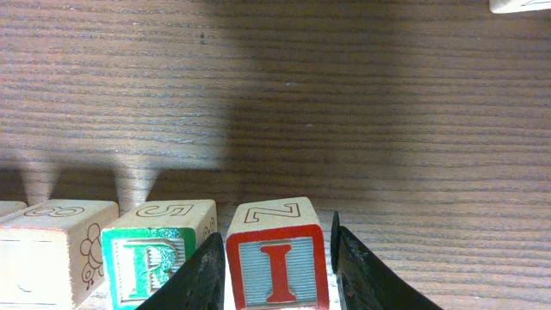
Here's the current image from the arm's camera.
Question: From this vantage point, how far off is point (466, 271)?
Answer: Around 11.8 cm

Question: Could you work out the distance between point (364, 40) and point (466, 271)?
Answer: Around 10.6 cm

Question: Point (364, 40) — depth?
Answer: Around 10.8 cm

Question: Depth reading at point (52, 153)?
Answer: Around 11.4 cm

